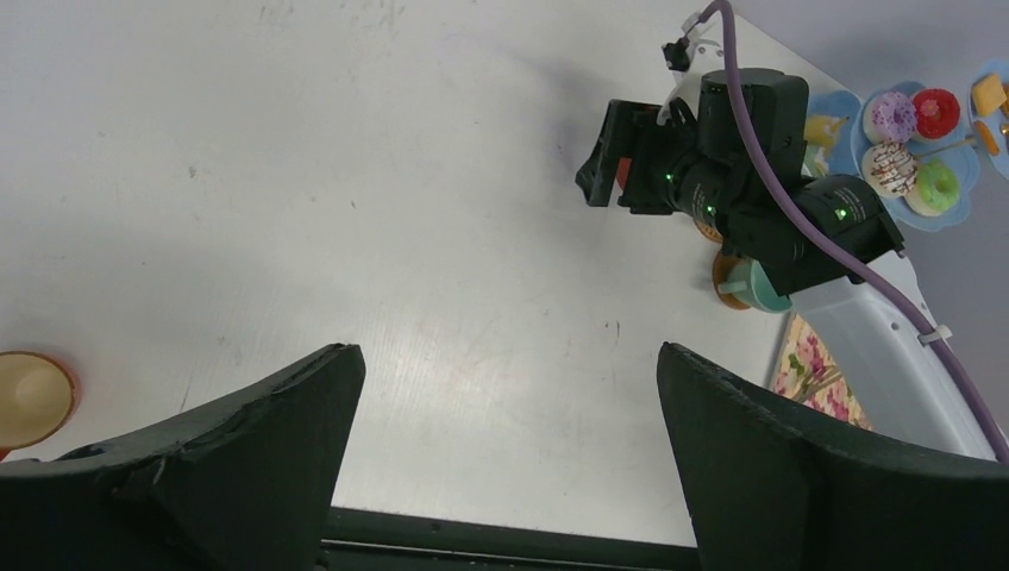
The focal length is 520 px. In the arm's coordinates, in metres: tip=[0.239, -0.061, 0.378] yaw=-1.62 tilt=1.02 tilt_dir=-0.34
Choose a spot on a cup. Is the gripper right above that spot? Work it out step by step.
Cup: at (36, 380)
Going straight down, the gripper lands at: (344, 340)
Offset right in the image ≈ -0.208 m
Offset up in the image ≈ -0.027 m
Image right, in the arm's axes = (cos(yaw), sin(yaw)) = (cos(-1.62), sin(-1.62)) = (-0.049, -0.999)
Image up, in the arm's axes = (-sin(yaw), cos(yaw)) = (0.999, -0.049)
Move = offset right * image right + offset up * image up = -0.208 * (-0.049, -0.999) + (-0.027) * (0.999, -0.049) = (-0.017, 0.209) m
Target = tip + move = (0.239, -0.061) + (-0.017, 0.209) = (0.222, 0.148) m
Length of the move = sqrt((-0.017)^2 + 0.209^2) = 0.210 m
Lined up (within 0.02 m)? 0.210 >= 0.02, so no
